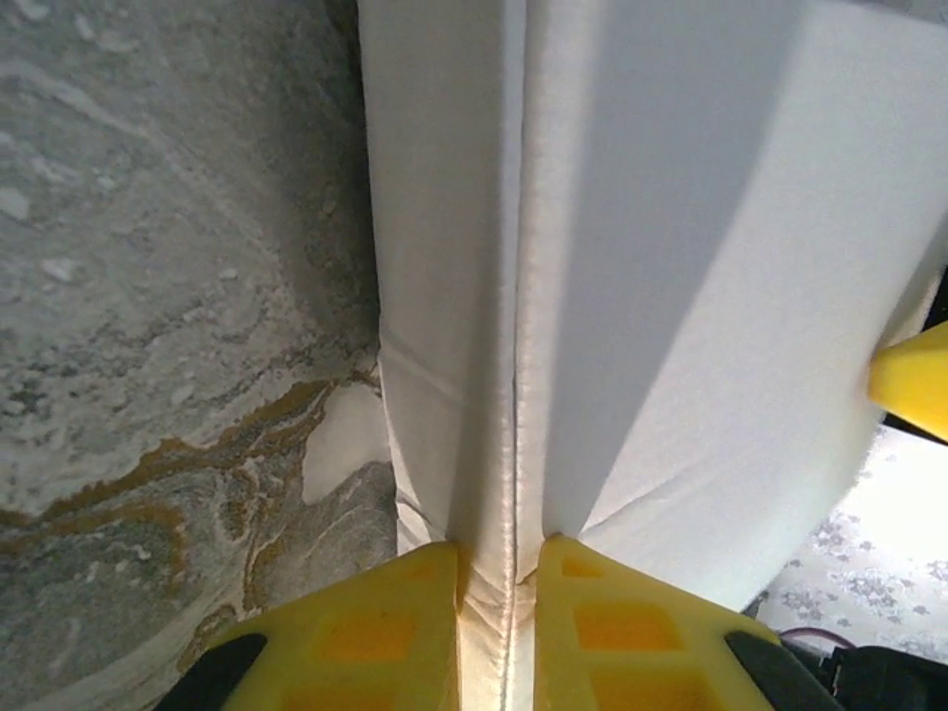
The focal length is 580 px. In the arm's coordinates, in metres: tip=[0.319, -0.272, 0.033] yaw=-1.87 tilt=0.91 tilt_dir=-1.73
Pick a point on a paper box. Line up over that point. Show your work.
Paper box: at (665, 267)
Going straight down, the gripper lands at: (489, 575)
Gap right in the picture ≈ 0.023 m
Gap up in the picture ≈ 0.048 m
Picture right, in the arm's axes = (cos(yaw), sin(yaw)) = (cos(-1.87), sin(-1.87)) = (-0.295, -0.956)
Picture up, in the arm's axes = (-sin(yaw), cos(yaw)) = (0.956, -0.295)
Move = gap right · picture right + gap up · picture up = 0.023 · (-0.295, -0.956) + 0.048 · (0.956, -0.295) = (0.039, -0.036) m
Target = tip + move = (0.319, -0.272) + (0.039, -0.036) = (0.358, -0.308) m
Distance to move = √(0.039² + (-0.036)²) = 0.053 m
Lined up before the move (within 0.02 m)? 0.053 ≥ 0.02, so no
